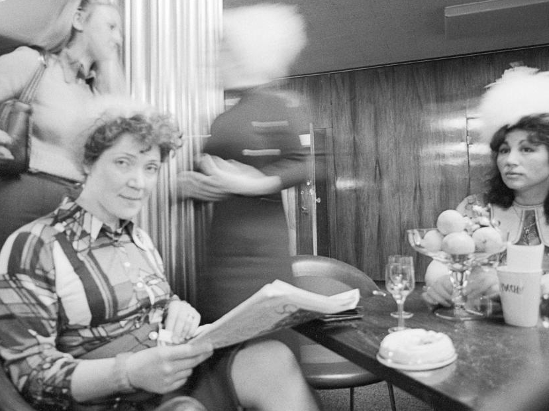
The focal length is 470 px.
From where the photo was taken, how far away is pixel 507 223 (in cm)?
154

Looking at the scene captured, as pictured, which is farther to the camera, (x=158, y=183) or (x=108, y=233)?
(x=158, y=183)

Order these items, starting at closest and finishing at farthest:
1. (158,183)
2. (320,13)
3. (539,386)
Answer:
(539,386)
(158,183)
(320,13)

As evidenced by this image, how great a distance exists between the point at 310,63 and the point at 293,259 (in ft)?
10.6

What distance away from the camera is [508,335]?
3.42ft

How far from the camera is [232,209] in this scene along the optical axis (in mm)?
926

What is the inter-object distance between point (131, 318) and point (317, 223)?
13.6 feet

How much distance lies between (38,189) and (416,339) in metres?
0.69

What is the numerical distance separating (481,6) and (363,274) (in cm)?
270

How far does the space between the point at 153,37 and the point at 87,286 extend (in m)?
0.46

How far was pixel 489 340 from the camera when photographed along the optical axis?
3.30ft

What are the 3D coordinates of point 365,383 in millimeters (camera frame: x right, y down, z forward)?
(299, 584, 1571)

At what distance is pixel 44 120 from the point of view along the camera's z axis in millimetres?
680

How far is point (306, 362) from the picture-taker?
3.72ft

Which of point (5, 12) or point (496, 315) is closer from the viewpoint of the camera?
point (5, 12)

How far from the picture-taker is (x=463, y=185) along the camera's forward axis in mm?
4629

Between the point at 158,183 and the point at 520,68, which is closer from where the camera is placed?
the point at 158,183

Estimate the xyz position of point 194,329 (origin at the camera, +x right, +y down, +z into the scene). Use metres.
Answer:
(-0.14, 0.22, 0.82)

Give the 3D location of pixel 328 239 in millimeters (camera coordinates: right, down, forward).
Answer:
(543, 345, 4807)

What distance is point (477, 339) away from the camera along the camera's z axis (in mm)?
1012

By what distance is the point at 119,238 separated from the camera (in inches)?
29.6

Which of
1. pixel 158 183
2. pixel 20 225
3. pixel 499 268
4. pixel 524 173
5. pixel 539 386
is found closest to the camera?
pixel 539 386

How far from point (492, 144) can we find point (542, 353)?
0.87 metres
